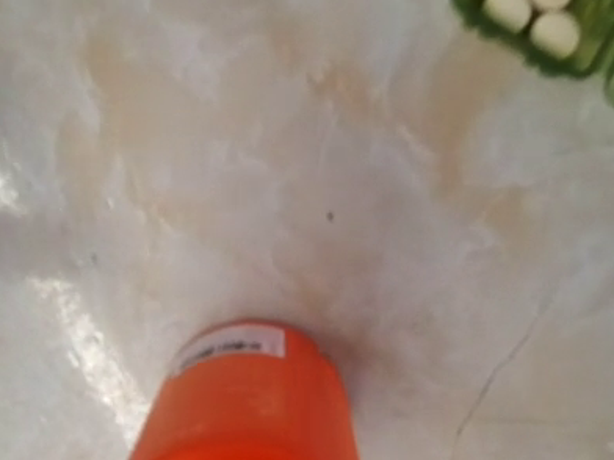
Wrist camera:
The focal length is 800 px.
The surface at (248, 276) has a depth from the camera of 21.4 centimeters.
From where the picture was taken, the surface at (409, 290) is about 21.6 centimeters away.
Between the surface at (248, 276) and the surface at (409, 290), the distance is 4.4 centimeters.
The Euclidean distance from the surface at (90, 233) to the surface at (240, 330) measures 5.0 centimeters.
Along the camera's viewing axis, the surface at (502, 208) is 21.4 centimeters out.
